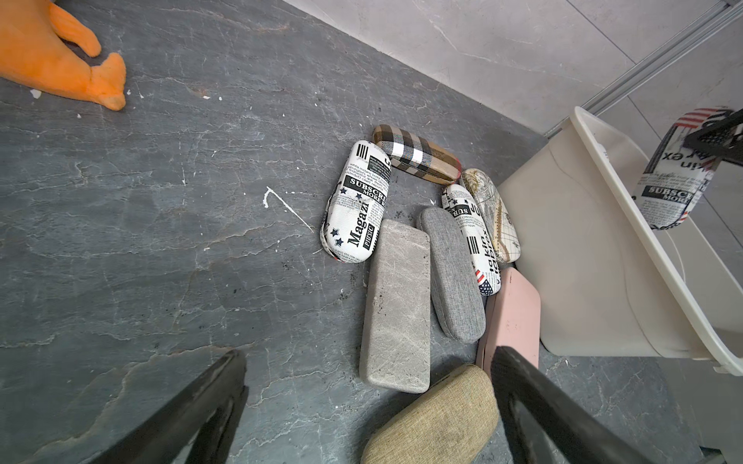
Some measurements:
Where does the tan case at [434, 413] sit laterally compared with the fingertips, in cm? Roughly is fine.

6 cm right or so.

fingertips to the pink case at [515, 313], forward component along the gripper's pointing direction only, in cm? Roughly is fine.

19 cm in the pointing direction.

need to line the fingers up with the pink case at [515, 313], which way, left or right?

For the pink case at [515, 313], it's right.

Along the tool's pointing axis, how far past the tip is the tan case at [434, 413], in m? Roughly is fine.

Roughly 0.07 m ahead of the tips.

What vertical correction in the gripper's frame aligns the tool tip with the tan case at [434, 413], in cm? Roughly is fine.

The gripper should go 16 cm down.

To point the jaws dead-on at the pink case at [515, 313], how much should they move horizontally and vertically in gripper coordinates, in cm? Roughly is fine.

Go 19 cm right and 16 cm down.

